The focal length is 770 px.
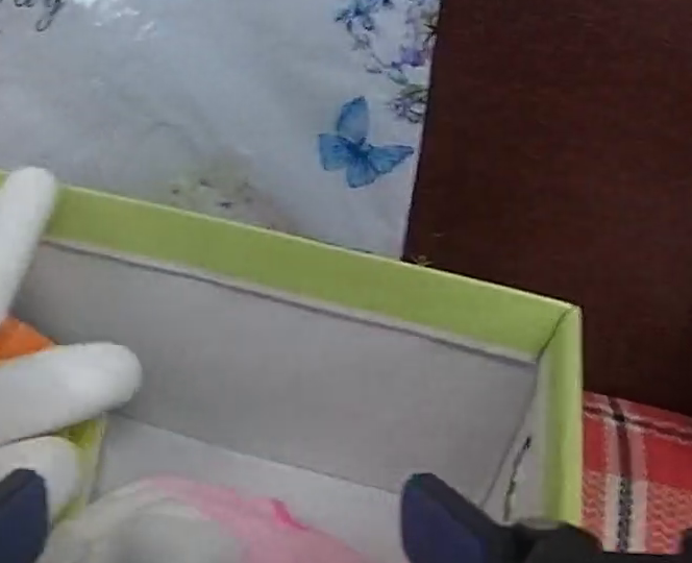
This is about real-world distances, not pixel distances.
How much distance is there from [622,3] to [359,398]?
17.7 cm

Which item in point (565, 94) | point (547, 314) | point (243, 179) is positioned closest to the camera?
point (547, 314)

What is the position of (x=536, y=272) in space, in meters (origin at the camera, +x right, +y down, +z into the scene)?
(0.081, -0.004, 0.323)

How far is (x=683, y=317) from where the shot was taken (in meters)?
0.318

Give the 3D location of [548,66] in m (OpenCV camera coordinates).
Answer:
(0.080, -0.082, 0.285)

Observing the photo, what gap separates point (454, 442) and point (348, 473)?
39 millimetres

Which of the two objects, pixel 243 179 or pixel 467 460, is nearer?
pixel 467 460

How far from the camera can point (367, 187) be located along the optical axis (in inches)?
12.63

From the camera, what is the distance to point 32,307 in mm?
240

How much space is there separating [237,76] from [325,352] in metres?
0.138

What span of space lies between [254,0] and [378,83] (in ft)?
0.194

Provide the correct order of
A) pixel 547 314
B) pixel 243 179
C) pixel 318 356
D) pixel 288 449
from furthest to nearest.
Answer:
pixel 243 179
pixel 288 449
pixel 318 356
pixel 547 314

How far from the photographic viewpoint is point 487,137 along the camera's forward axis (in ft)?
0.991

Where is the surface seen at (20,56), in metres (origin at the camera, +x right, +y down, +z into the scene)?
(-0.145, -0.104, 0.320)

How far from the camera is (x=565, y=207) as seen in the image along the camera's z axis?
30.8cm

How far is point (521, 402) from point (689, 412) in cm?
16.3

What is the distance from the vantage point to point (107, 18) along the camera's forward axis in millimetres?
306

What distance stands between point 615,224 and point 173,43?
197 mm

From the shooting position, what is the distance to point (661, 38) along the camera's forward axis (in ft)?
0.890

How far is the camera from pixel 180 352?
0.237 metres

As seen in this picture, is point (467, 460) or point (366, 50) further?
point (366, 50)

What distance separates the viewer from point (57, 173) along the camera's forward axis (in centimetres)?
34.4

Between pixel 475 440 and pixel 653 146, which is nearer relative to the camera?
pixel 475 440
